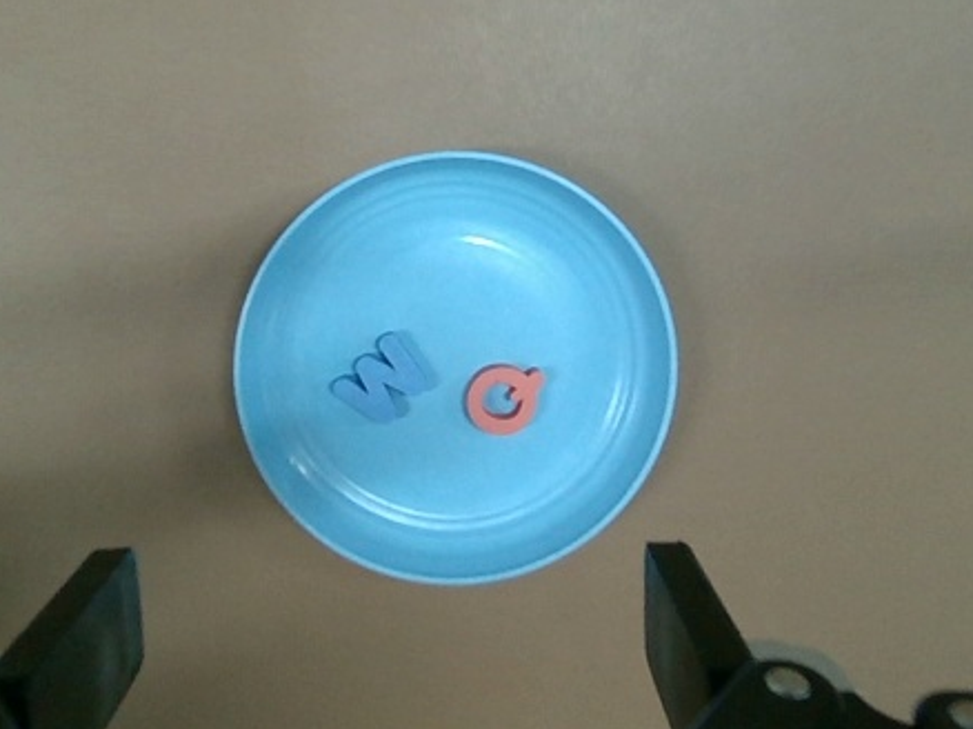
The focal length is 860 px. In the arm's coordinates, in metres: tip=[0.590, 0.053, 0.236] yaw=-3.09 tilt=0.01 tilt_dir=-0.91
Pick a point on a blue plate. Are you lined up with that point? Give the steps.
Blue plate: pixel (469, 252)
Where the gripper would land: (425, 317)
Gap right in the image ≈ 0.021 m
Gap up in the image ≈ 0.029 m
Image right, in the arm's axes = (cos(yaw), sin(yaw)) = (cos(-3.09), sin(-3.09)) = (-0.999, -0.052)
Image up, in the arm's axes = (-sin(yaw), cos(yaw)) = (0.052, -0.999)
Move = gap right × image right + gap up × image up = 0.021 × (-0.999, -0.052) + 0.029 × (0.052, -0.999) = (-0.019, -0.030) m
Goal = tip + move = (0.590, 0.053) + (-0.019, -0.030) = (0.571, 0.023) m
Length of the move = √((-0.019)² + (-0.030)²) = 0.036 m
Lined up (within 0.02 m)? 0.036 ≥ 0.02, so no
